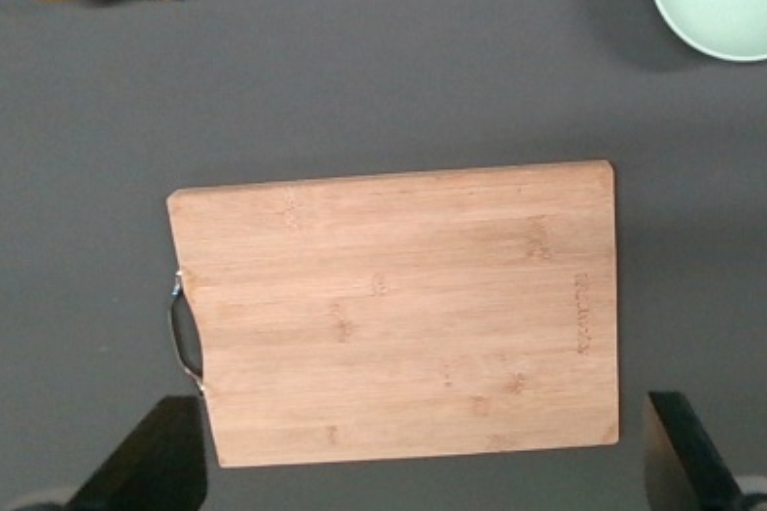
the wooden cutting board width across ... 32.4 cm
